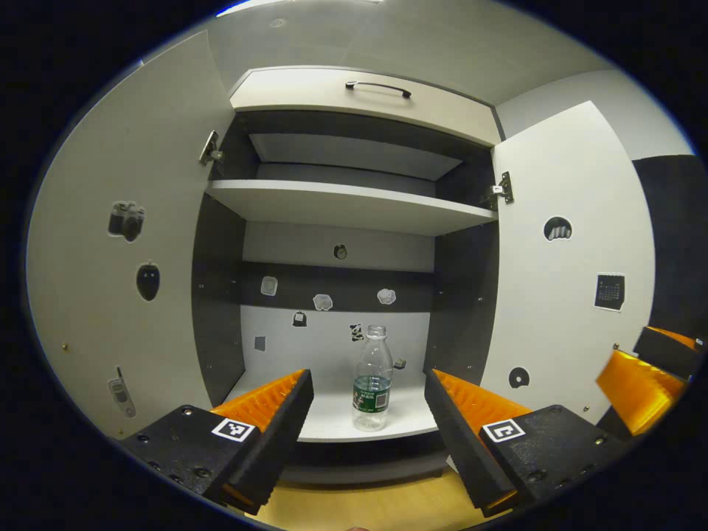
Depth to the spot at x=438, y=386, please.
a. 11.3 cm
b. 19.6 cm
a
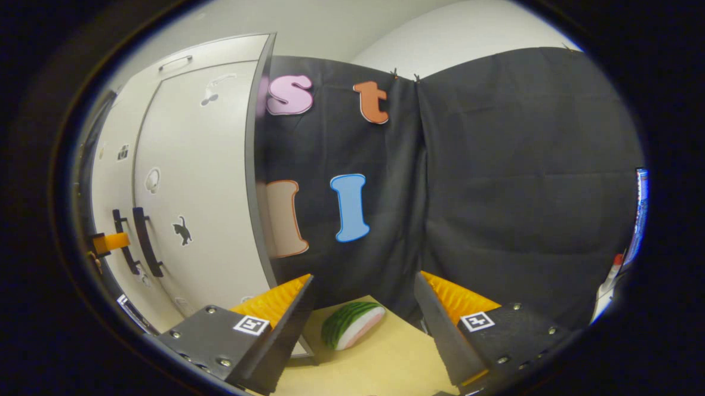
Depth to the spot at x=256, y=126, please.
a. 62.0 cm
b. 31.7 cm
b
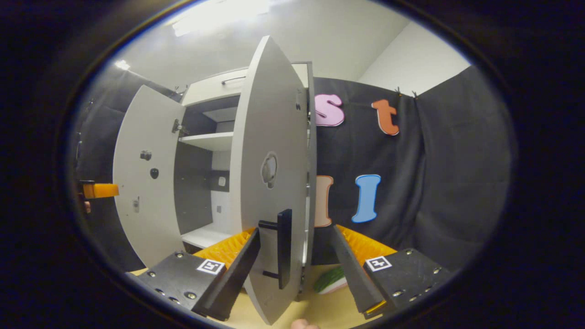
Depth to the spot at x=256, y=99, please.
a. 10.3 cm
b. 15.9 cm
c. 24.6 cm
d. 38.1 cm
b
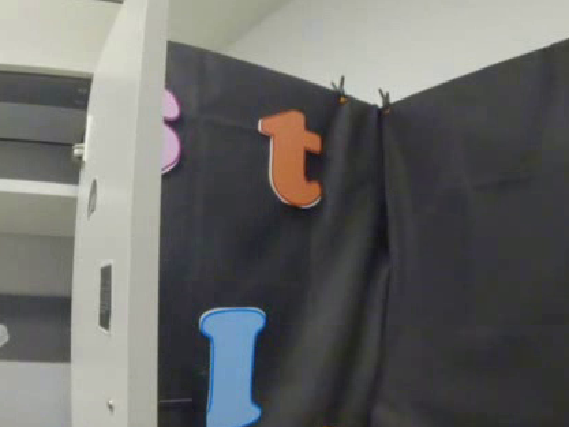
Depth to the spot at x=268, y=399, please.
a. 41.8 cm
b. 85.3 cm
b
